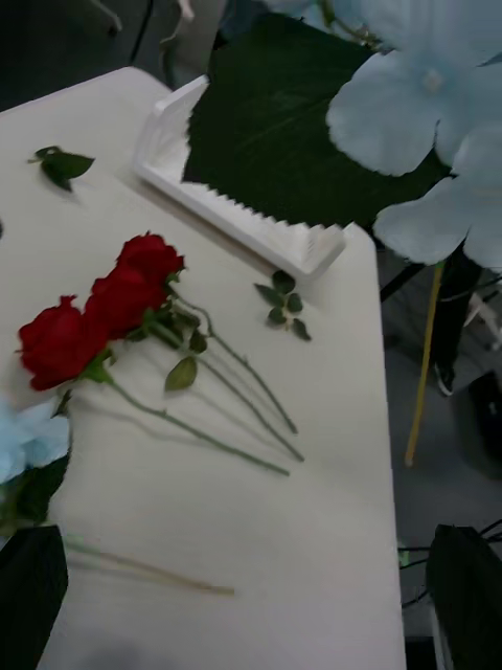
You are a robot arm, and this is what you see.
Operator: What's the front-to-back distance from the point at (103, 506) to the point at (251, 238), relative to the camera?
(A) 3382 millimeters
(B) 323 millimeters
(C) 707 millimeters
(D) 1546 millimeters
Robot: (B) 323 millimeters
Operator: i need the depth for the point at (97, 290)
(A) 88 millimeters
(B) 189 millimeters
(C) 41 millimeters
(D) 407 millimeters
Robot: (D) 407 millimeters
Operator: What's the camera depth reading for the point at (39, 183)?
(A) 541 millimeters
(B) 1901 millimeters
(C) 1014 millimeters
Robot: (A) 541 millimeters
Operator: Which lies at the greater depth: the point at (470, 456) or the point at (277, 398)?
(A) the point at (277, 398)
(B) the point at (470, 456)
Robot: (B) the point at (470, 456)
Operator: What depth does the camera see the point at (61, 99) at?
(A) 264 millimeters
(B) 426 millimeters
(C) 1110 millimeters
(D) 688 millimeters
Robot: (D) 688 millimeters
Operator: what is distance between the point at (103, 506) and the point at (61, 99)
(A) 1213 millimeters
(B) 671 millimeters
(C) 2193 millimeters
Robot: (B) 671 millimeters
